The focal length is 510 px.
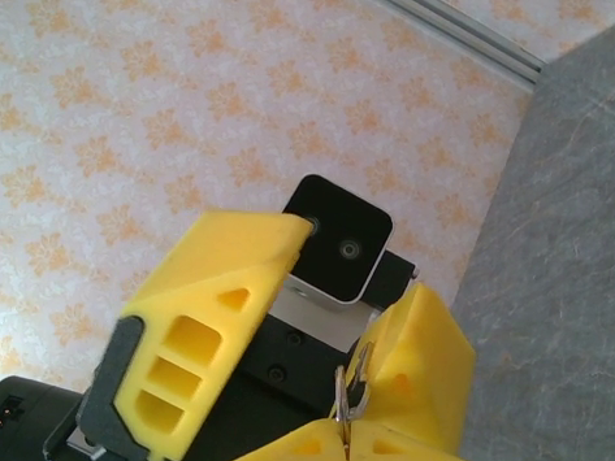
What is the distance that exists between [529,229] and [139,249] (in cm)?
50.8

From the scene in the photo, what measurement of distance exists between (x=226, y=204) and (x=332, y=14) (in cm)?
32.4

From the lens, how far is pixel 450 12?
76.7 cm

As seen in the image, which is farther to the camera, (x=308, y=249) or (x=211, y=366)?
(x=308, y=249)

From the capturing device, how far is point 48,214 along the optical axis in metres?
0.691

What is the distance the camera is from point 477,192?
31.07 inches

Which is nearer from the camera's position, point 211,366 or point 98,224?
point 211,366

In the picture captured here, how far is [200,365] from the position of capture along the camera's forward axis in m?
0.103

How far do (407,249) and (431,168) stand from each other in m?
0.133

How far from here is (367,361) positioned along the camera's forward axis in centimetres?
11.6

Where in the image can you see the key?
[349, 396]

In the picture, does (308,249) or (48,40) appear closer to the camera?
(308,249)

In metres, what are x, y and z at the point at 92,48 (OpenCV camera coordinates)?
(-0.285, -0.243, 0.716)

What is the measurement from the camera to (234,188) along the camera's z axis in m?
0.731

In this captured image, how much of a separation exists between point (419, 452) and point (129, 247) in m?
0.679

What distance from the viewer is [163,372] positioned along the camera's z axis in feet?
0.359

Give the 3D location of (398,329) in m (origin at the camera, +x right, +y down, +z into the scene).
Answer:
(0.018, 0.019, 0.098)

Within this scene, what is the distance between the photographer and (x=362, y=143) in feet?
2.509
